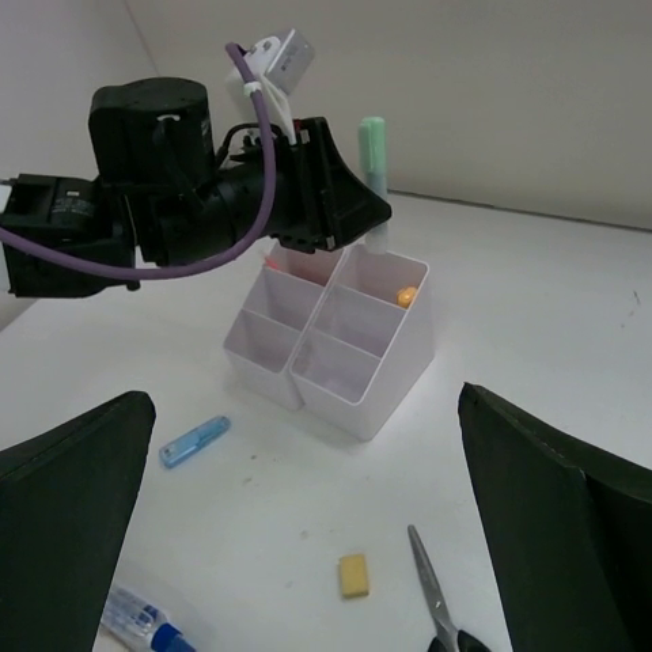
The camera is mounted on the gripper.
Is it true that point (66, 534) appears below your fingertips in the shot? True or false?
True
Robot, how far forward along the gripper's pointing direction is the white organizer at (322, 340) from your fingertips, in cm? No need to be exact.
Approx. 27 centimeters
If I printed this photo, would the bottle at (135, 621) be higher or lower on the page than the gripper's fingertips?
Lower
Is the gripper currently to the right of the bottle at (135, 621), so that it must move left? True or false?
True
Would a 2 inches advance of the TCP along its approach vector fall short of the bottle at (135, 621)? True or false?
False
